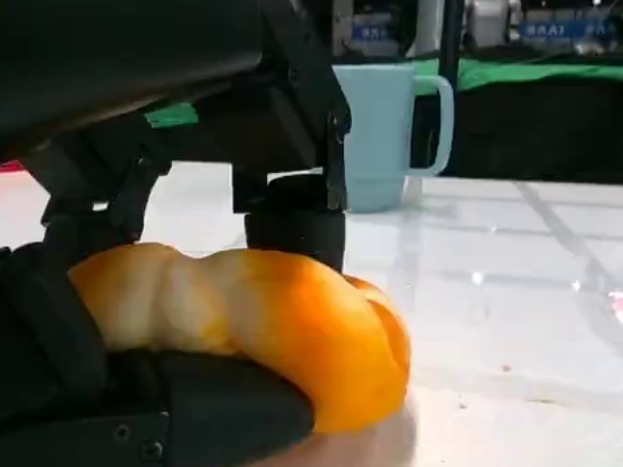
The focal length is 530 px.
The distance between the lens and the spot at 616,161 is 68.8 centimeters.
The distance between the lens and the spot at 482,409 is 14.9 centimeters.
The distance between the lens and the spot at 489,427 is 14.3 centimeters.
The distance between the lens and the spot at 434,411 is 14.9 centimeters.
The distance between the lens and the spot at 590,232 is 31.4 centimeters.
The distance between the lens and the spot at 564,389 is 15.9 centimeters.
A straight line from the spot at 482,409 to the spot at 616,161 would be 65.1 centimeters long.
